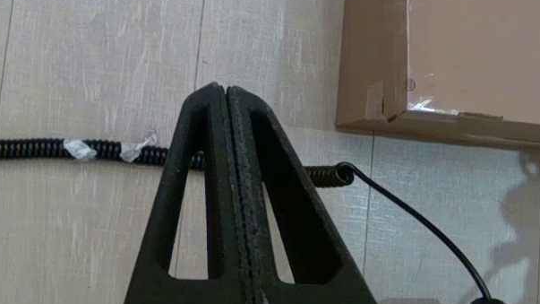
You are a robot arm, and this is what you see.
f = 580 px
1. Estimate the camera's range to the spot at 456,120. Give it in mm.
527 mm.
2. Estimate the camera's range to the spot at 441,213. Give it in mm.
686 mm.
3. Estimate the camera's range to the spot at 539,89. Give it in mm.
548 mm.
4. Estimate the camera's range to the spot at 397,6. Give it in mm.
542 mm.
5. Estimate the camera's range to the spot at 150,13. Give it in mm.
613 mm.
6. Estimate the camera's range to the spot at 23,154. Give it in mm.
554 mm.
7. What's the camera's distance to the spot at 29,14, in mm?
574 mm.
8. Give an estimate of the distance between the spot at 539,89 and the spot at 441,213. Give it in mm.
191 mm.
